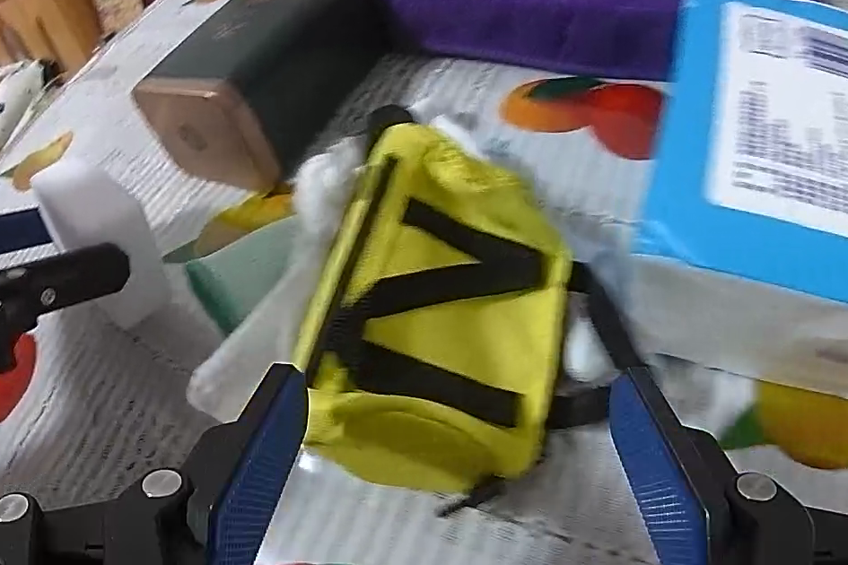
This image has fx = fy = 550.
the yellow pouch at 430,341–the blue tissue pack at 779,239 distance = 0.101 m.
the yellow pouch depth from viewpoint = 0.155 m.
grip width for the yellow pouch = 0.075 m.
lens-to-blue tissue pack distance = 0.129 m.
